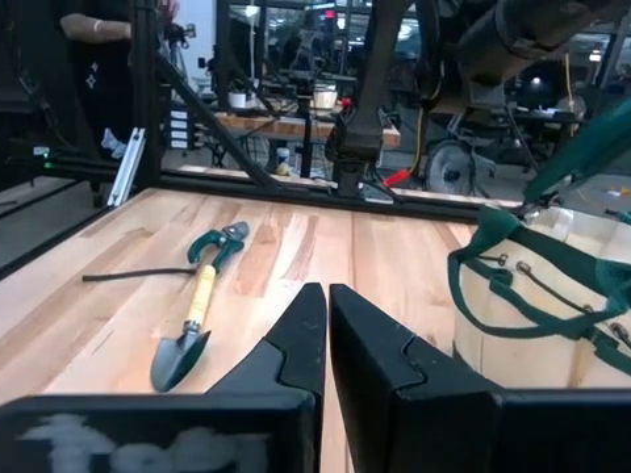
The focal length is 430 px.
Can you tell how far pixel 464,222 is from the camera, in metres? Somewhere near 0.763 m.
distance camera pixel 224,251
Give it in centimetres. The depth is 53.0 cm.
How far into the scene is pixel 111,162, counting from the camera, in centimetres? 78.1 cm or so.
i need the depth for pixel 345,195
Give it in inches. 30.5 in from the camera.
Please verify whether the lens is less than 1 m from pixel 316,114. nope
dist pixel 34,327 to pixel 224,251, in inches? I'd say 8.7 in.
